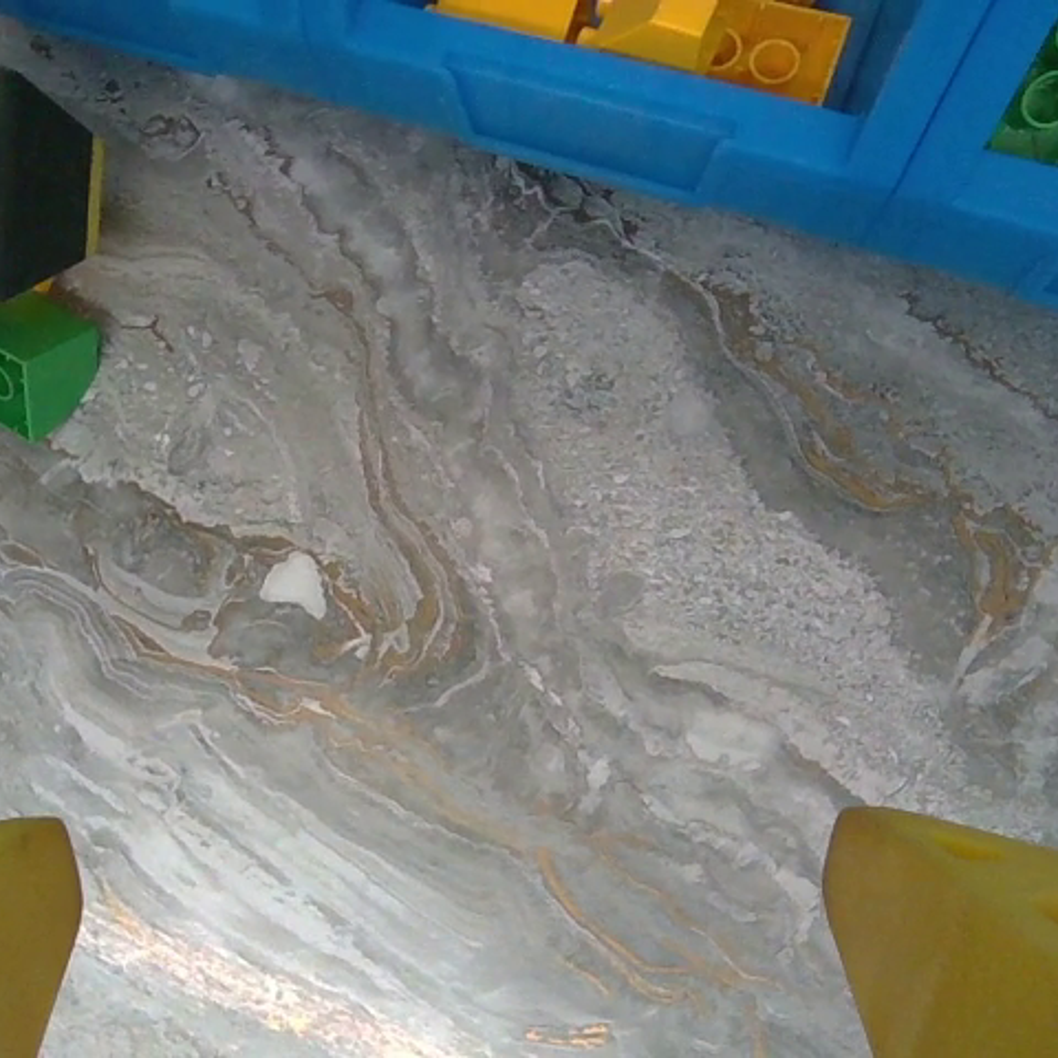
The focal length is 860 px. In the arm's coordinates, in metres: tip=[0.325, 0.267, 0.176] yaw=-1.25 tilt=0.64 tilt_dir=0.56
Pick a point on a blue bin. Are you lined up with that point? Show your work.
Blue bin: at (889, 170)
Where the gripper would land if lowered vertically: (545, 747)
Error right in the picture ≈ 0.087 m
Error up in the picture ≈ 0.130 m
Picture right, in the arm's axes = (cos(yaw), sin(yaw)) = (cos(-1.25), sin(-1.25)) = (0.315, -0.949)
Picture up, in the arm's axes = (-sin(yaw), cos(yaw)) = (0.949, 0.315)
Move = error right × picture right + error up × picture up = 0.087 × (0.315, -0.949) + 0.130 × (0.949, 0.315) = (0.151, -0.042) m
Target = tip + move = (0.325, 0.267) + (0.151, -0.042) = (0.476, 0.225) m
Distance to move = √(0.151² + (-0.042)²) = 0.157 m
Lined up (within 0.02 m)? 0.157 ≥ 0.02, so no
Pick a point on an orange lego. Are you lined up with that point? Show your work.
Orange lego: at (776, 45)
Where the gripper would land if lowered vertically: (545, 747)
Error right in the picture ≈ 0.068 m
Error up in the picture ≈ 0.177 m
Picture right, in the arm's axes = (cos(yaw), sin(yaw)) = (cos(-1.25), sin(-1.25)) = (0.315, -0.949)
Picture up, in the arm's axes = (-sin(yaw), cos(yaw)) = (0.949, 0.315)
Move = error right × picture right + error up × picture up = 0.068 × (0.315, -0.949) + 0.177 × (0.949, 0.315) = (0.189, -0.009) m
Target = tip + move = (0.325, 0.267) + (0.189, -0.009) = (0.514, 0.258) m
Distance to move = √(0.189² + (-0.009)²) = 0.189 m
Lined up (within 0.02 m)? 0.189 ≥ 0.02, so no
